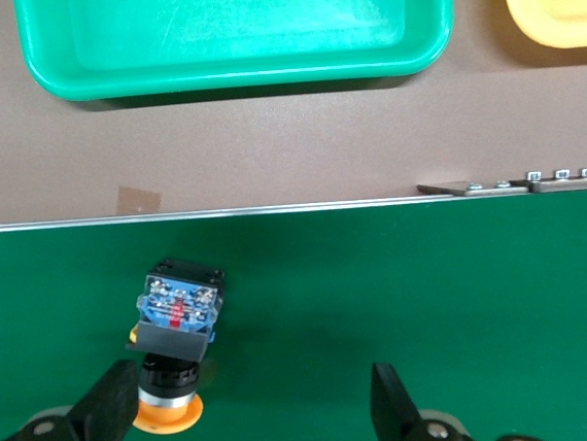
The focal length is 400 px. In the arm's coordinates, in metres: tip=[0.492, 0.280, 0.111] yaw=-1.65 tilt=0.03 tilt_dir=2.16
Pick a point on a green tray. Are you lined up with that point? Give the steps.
Green tray: pixel (102, 37)
Going straight down, the gripper lands at: (265, 328)
Error right in the image ≈ -0.105 m
Error up in the image ≈ 0.169 m
Image right, in the arm's axes = (cos(yaw), sin(yaw)) = (cos(-1.65), sin(-1.65)) = (-0.079, -0.997)
Image up, in the arm's axes = (-sin(yaw), cos(yaw)) = (0.997, -0.079)
Move = error right × image right + error up × image up = -0.105 × (-0.079, -0.997) + 0.169 × (0.997, -0.079) = (0.177, 0.091) m
Goal = tip + move = (0.492, 0.280) + (0.177, 0.091) = (0.669, 0.371) m
Length of the move = √(0.177² + 0.091²) = 0.199 m
Lined up (within 0.02 m)? 0.199 ≥ 0.02, so no
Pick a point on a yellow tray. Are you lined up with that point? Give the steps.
Yellow tray: pixel (564, 13)
Going straight down, the gripper lands at: (265, 328)
Error right in the image ≈ 0.185 m
Error up in the image ≈ 0.178 m
Image right, in the arm's axes = (cos(yaw), sin(yaw)) = (cos(-1.65), sin(-1.65)) = (-0.079, -0.997)
Image up, in the arm's axes = (-sin(yaw), cos(yaw)) = (0.997, -0.079)
Move = error right × image right + error up × image up = 0.185 × (-0.079, -0.997) + 0.178 × (0.997, -0.079) = (0.163, -0.199) m
Goal = tip + move = (0.492, 0.280) + (0.163, -0.199) = (0.655, 0.081) m
Length of the move = √(0.163² + (-0.199)²) = 0.257 m
Lined up (within 0.02 m)? 0.257 ≥ 0.02, so no
